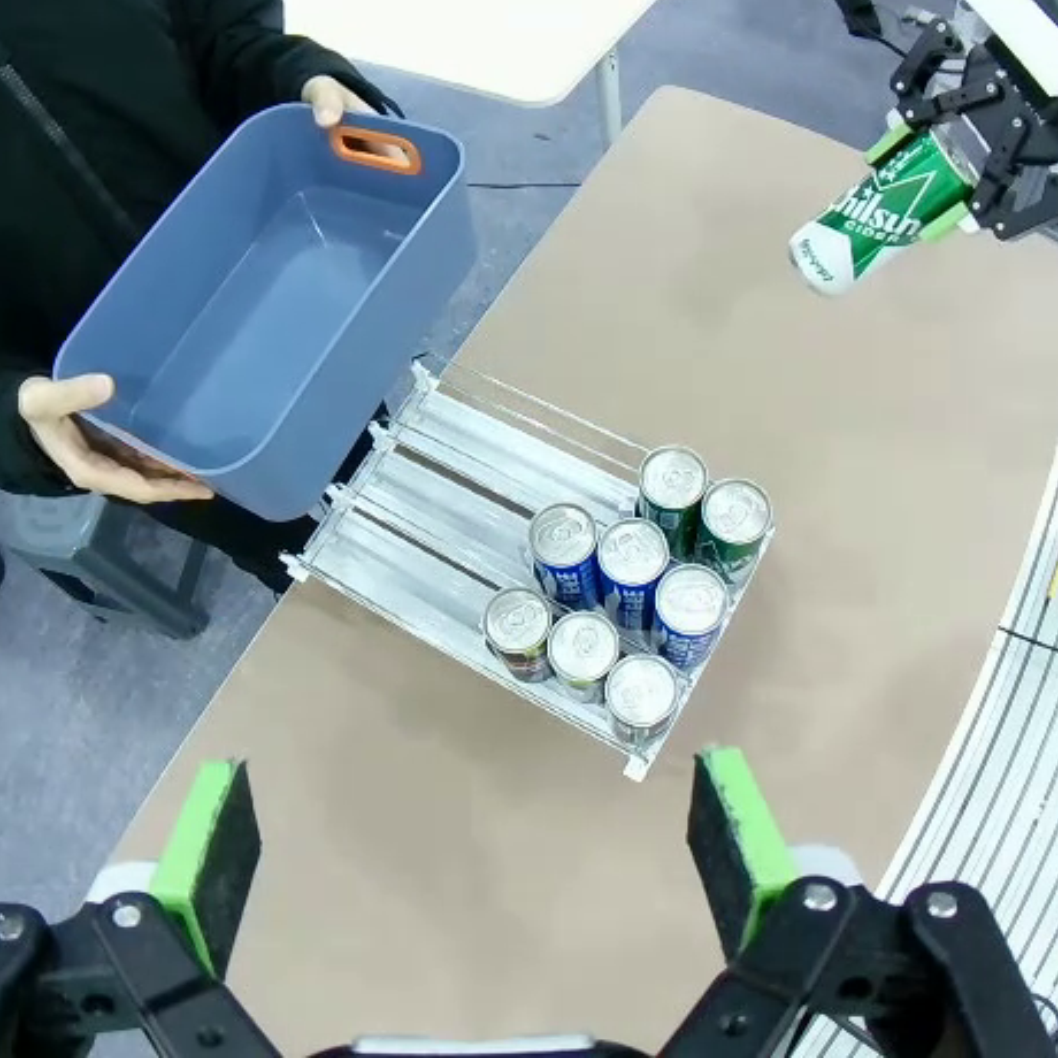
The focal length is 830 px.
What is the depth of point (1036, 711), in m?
0.719
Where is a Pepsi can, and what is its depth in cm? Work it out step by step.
Location: (560, 534)
Endpoints: (532, 556), (594, 556)
Span in pixels = 594 - 532 = 62 px
Actual span ≈ 4.5 cm
Distance from the camera = focal length * actual span / span in pixels = 830 * 4.5 / 62 = 60.2 cm
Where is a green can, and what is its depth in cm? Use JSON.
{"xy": [914, 196], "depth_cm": 41.7}
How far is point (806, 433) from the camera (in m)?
0.743
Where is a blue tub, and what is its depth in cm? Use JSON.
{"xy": [265, 316], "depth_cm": 61.9}
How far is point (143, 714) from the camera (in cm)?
171.2
